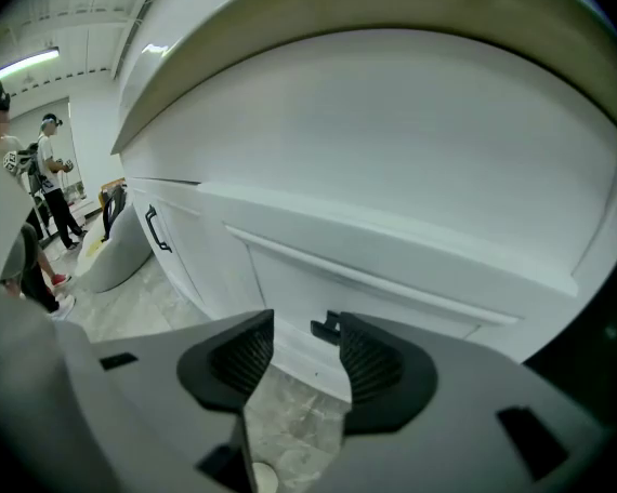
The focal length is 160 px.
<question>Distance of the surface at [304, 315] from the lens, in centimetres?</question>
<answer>approximately 16 centimetres</answer>
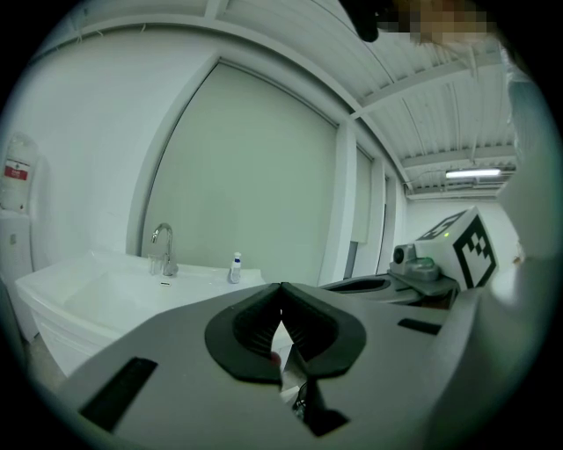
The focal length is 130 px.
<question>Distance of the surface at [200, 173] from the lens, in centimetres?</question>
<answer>approximately 73 centimetres</answer>
